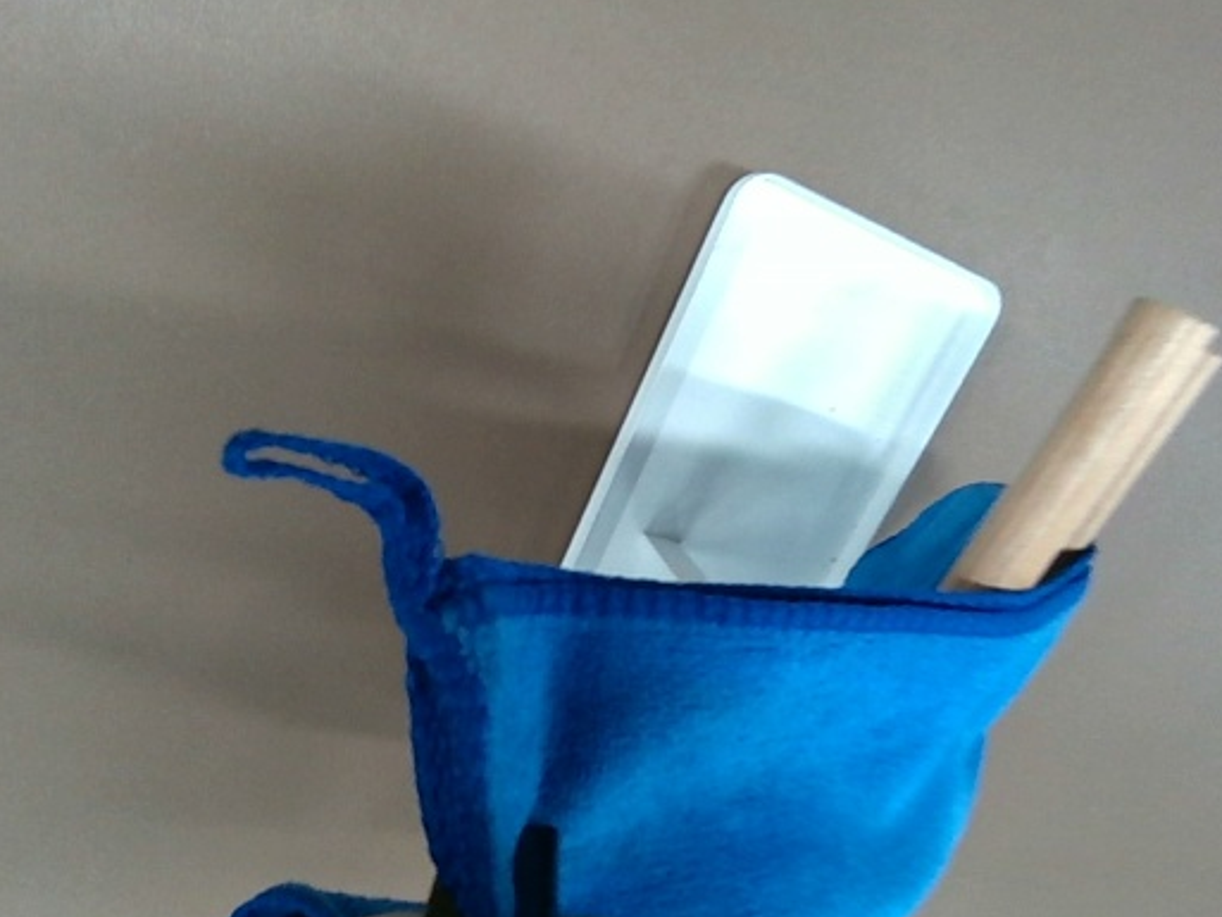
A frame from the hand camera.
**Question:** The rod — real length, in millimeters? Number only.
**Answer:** 62

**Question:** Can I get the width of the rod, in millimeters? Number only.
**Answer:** 20

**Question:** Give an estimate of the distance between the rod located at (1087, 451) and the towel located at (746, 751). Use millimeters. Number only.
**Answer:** 92

